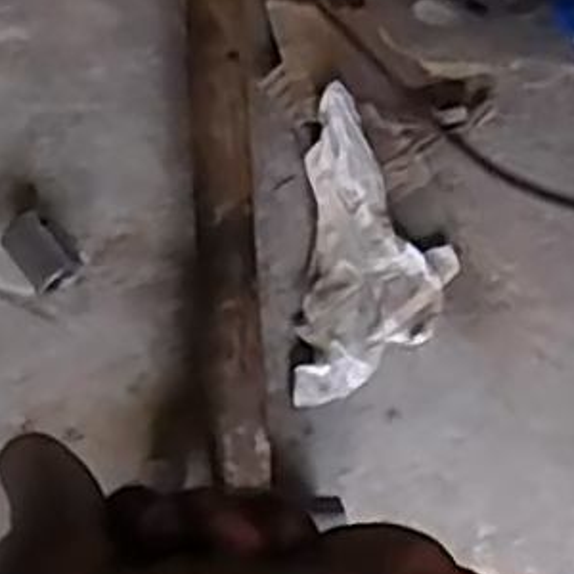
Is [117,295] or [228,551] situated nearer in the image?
[228,551]

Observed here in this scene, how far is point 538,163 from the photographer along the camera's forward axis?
67.5 cm

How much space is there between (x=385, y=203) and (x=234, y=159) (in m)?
0.090

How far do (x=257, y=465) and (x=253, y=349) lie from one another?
5.9 centimetres

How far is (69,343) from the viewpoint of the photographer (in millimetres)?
631

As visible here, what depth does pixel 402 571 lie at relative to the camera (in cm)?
24.3

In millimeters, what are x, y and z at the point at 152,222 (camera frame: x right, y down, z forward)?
(-75, -36, 644)

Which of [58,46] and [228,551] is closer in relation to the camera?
[228,551]

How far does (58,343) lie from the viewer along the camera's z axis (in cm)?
63.1

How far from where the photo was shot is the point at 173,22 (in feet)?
2.197

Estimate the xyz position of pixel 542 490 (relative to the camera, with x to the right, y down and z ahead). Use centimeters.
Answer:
(13.8, 11.0, 63.2)

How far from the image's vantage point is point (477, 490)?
0.629 meters

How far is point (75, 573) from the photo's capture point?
0.745 ft

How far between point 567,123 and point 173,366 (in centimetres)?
26.6

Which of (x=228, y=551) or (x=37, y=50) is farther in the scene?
(x=37, y=50)

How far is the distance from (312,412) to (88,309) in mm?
135

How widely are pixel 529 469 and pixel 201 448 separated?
0.584 ft

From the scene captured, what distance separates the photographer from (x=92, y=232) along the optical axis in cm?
64.2

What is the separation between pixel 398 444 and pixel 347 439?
0.092 feet

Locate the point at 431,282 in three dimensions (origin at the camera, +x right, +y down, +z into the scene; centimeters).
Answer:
(7.9, -0.2, 64.0)

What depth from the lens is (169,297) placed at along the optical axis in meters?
0.634
